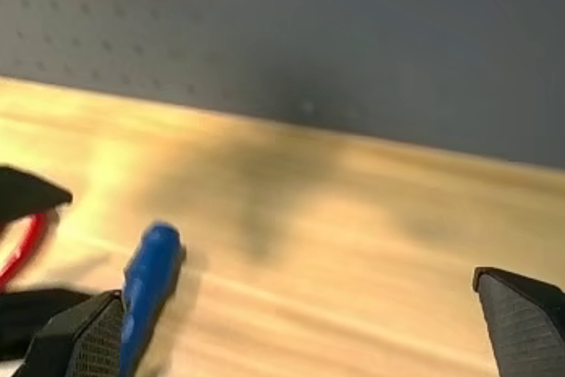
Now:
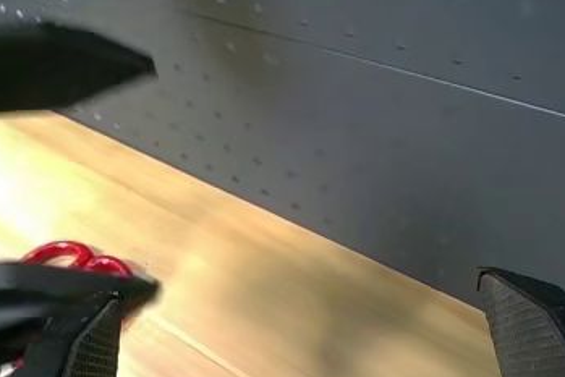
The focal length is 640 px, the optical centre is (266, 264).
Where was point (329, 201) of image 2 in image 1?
[223, 72]
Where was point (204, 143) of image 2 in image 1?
[85, 48]
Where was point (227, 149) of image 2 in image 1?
[109, 47]
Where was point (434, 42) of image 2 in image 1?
out of view
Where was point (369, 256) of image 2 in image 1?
[279, 121]
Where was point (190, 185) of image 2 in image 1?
[84, 100]
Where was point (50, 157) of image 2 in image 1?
out of view
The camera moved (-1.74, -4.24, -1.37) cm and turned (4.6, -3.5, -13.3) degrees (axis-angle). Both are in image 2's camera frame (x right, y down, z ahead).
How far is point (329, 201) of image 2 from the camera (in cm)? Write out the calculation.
Same point in image 1: (223, 72)
Lens distortion: small
Without the rotation = (223, 72) rotated by (-4.6, 3.5, 13.3) degrees = (301, 126)
Shift in y = 126 - 201 = -75 px
Pixels from centre = 126 - 264 = -138 px
Depth = (focal length * move down - pixels from centre * move ahead) / shift = (640 * (-4.24) - (-138) * (-1.37)) / (-75) = (-2713.6 - 189.06) / (-75) = -2902.66 / (-75) = 38.7 cm
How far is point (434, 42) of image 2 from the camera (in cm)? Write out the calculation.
Same point in image 1: out of view, so can't triangulate
Depth by eye ≈ 26.8 cm
